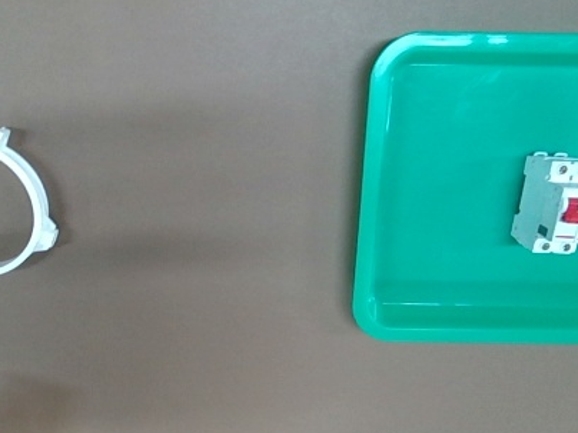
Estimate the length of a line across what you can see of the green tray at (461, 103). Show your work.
Actual size: about 26.1 cm
Edges: (524, 341), (527, 35)
Apparent size = sqrt((527 - 524)^2 + (341 - 35)^2) = 306 px
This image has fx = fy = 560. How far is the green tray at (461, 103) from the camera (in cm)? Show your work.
Depth = focal length * actual size / apparent size = 560 * 26.1 / 306 = 47.8 cm
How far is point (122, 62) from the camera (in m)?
0.452
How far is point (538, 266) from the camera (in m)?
0.504
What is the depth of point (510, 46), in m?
0.424
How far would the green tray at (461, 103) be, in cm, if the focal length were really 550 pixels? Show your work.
Depth = focal length * actual size / apparent size = 550 * 26.1 / 306 = 46.9 cm
